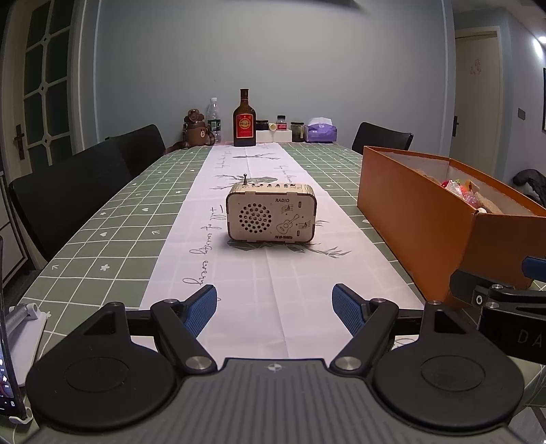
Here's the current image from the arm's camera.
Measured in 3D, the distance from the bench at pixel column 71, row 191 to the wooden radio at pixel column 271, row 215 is 16.3 inches.
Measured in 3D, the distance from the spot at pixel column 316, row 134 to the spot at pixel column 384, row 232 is 36.0 inches.
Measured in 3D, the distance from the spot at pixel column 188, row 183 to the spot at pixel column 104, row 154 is 10.2 inches.
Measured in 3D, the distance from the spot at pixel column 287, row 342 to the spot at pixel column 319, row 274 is 4.1 inches.
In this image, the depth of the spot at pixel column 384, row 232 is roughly 14.0 inches.
